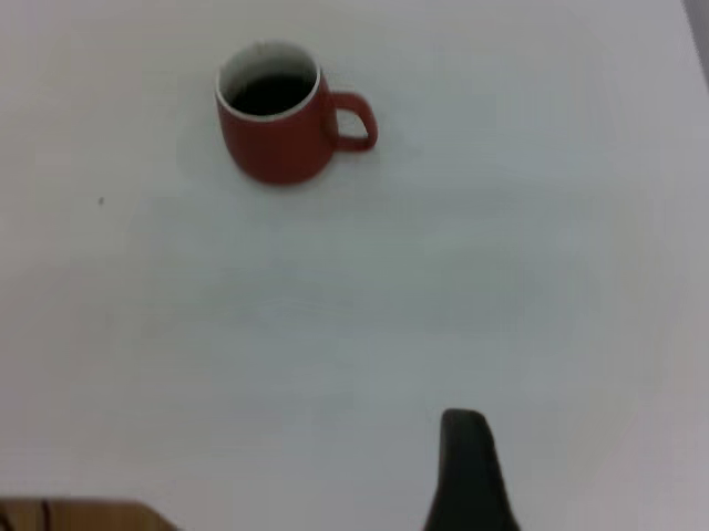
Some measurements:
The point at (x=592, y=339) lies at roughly 51 centimeters from the camera.
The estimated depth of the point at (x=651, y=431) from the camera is 47 centimeters.
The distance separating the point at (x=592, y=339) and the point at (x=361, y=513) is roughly 21 centimeters.
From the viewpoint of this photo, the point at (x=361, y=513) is 45 centimeters away.
